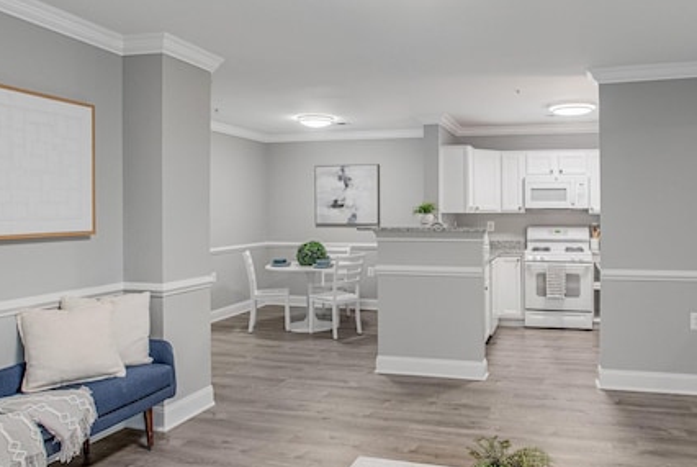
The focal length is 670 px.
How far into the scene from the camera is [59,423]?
288 cm

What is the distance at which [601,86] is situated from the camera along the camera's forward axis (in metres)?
5.16

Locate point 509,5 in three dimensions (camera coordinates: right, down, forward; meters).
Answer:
(0.85, -1.20, 3.59)

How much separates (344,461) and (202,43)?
268 cm

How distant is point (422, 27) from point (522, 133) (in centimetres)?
483

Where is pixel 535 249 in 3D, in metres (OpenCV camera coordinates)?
(2.25, 0.20, 8.12)

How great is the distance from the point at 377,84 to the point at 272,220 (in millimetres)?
4132

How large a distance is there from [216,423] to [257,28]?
8.05 ft

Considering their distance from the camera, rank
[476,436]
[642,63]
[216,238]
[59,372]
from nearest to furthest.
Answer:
[59,372]
[476,436]
[642,63]
[216,238]

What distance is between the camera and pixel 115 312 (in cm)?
370

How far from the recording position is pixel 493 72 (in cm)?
530

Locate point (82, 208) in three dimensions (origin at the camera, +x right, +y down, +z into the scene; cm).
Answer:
(-152, -14, 380)

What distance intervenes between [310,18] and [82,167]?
5.08 ft

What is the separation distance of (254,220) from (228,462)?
580 centimetres

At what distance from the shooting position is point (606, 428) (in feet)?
13.7

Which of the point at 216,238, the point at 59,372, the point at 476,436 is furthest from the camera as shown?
the point at 216,238

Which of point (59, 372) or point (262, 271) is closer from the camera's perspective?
point (59, 372)

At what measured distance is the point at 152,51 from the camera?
161 inches

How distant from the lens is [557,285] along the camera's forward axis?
7762 mm

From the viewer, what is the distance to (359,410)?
455 cm

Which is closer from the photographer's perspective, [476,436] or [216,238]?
[476,436]

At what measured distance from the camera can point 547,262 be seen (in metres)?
7.81
